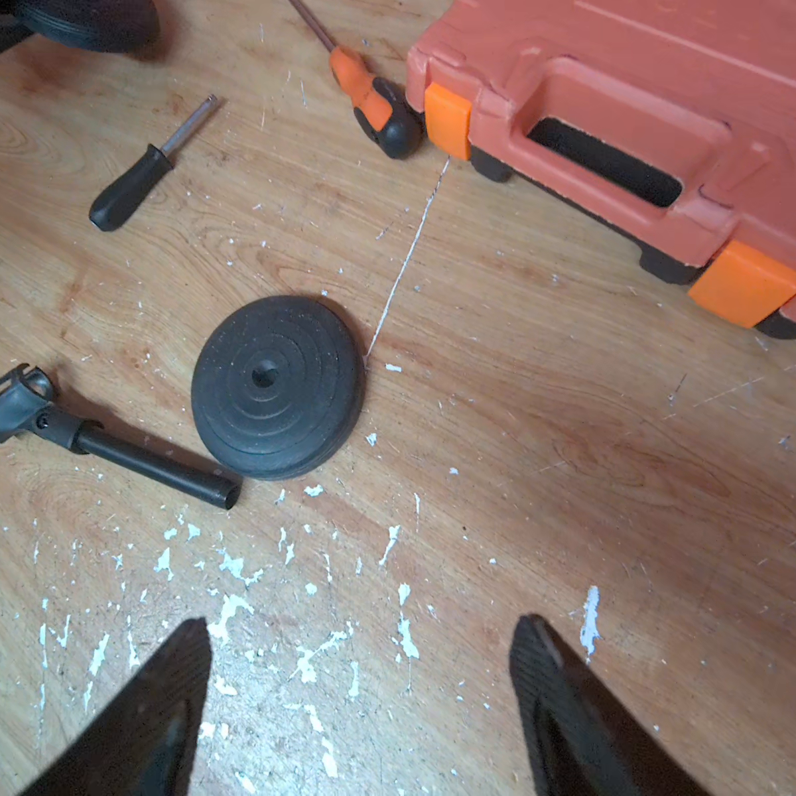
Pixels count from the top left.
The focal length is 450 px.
Moving forward 8.7 centimeters along where it's aimed, does the hand stay short of the orange tool case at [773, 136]? Yes or no? Yes
Moving forward 16 centimeters along where it's aimed, does the hand stay short of the screwdriver at [114, 205]? Yes or no? Yes
Across and up/down, how far is the orange tool case from where the TCP is pointing? Answer in a sentence. I'd say 19.4 centimeters to the right and 9.3 centimeters up.
